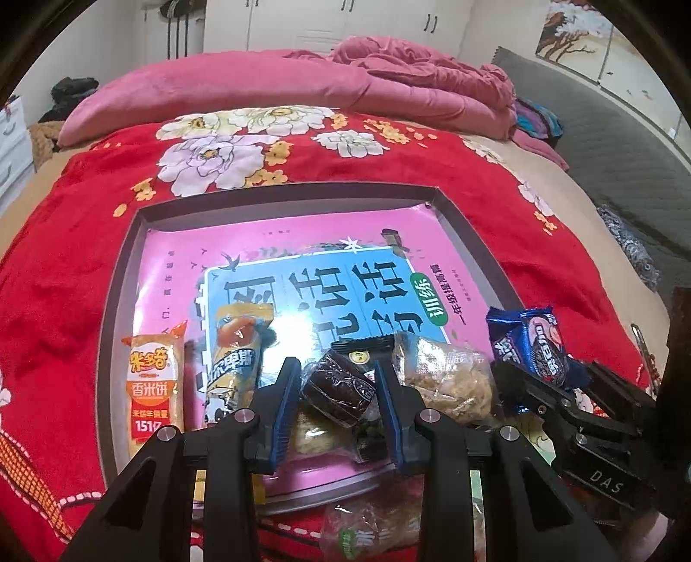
- How far off is the grey tray at column 125, row 268 from whoever took this picture?
- 15.4 centimetres
- From the camera, how far is the orange rice-cracker pack at column 153, row 389?
- 11.0 centimetres
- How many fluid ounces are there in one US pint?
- 16 fluid ounces
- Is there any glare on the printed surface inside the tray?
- Yes, a bright white reflection
- What is the direct line distance between the dark brown wrapped cake at column 339, row 389 and the orange rice-cracker pack at column 153, row 389?
- 9.9 centimetres
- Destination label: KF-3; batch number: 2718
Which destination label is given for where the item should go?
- The destination label is KF-3.
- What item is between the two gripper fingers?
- A dark brown wrapped item
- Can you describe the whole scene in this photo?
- Wrapped snacks sit in and around a shallow grey tray with a pink and blue printed base, on a bed with a red floral cover. Black gripper fingers reach in from the bottom, and another black device is at the right. Behind are folded pink bedding, a grey headboard and white cupboards.
